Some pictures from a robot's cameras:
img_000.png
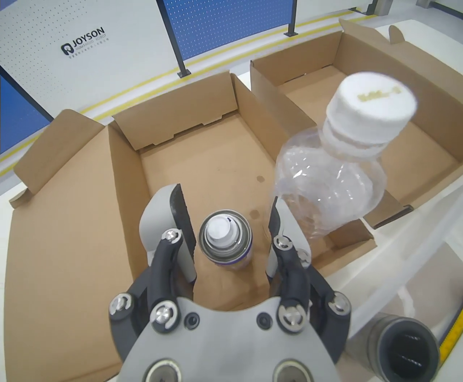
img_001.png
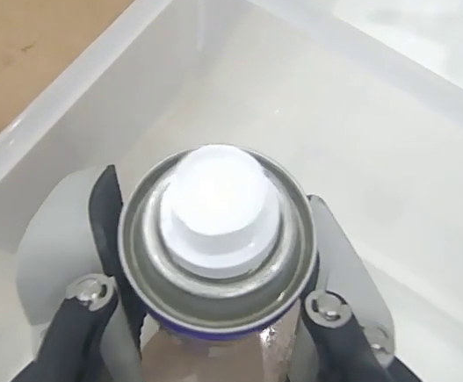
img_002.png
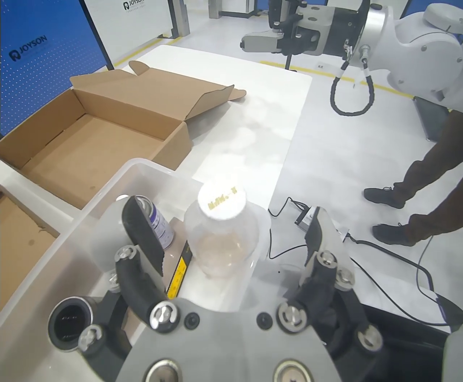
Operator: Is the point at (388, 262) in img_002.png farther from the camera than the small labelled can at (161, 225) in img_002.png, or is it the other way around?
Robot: the point at (388, 262) in img_002.png
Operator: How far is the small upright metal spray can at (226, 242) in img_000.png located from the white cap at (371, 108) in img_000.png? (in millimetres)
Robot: 103 mm
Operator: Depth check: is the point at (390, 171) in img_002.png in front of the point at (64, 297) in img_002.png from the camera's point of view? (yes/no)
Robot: no
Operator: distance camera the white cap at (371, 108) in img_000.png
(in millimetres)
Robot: 56 mm
